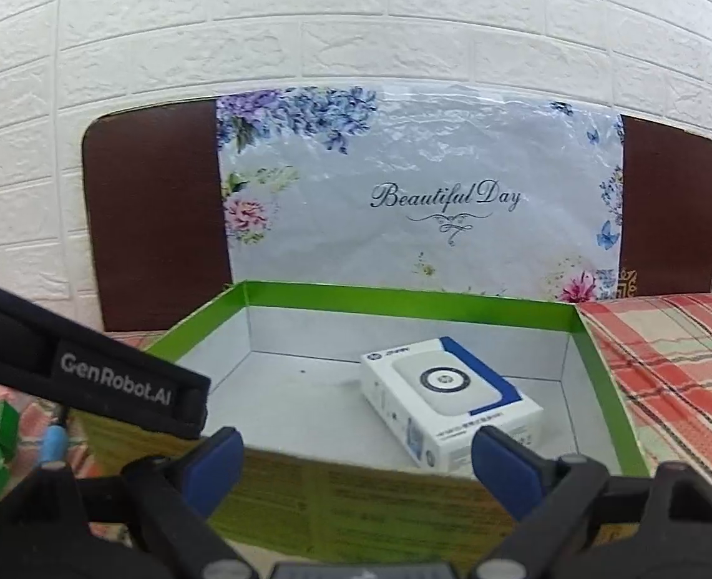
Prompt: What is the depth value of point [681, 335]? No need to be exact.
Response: Around 41 cm.

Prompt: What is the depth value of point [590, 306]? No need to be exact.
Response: Around 50 cm.

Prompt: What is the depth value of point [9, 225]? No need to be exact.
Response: Around 46 cm.

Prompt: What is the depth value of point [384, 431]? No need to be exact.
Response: Around 29 cm.

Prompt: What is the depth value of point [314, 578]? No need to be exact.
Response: Around 5 cm.

